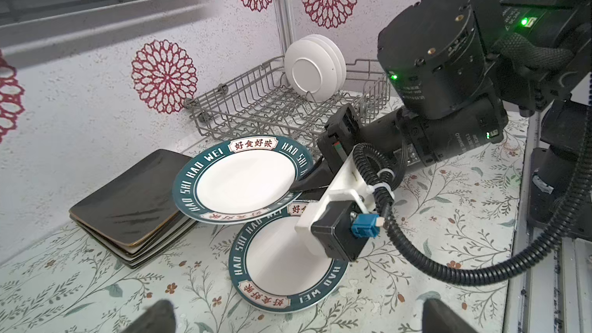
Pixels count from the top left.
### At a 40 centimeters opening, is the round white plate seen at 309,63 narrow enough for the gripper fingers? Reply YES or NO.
YES

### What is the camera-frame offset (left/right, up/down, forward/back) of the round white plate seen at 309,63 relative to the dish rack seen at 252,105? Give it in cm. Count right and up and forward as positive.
18.3, 6.5, -18.0

